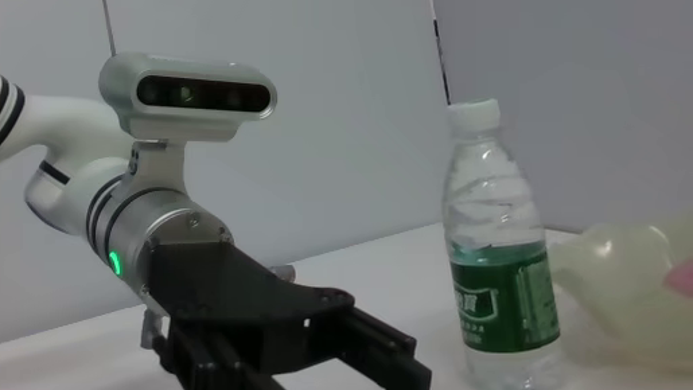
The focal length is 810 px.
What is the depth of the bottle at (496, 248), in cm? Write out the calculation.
Actual size ~ 5.7 cm
Endpoints: (450, 256), (544, 241)
Size in pixels = sqrt((544 - 450)**2 + (256 - 241)**2) = 95 px
Depth = focal length * actual size / size in pixels = 810 * 5.7 / 95 = 48.6 cm
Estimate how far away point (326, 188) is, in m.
0.970
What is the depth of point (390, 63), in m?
1.009
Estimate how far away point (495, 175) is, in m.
0.501
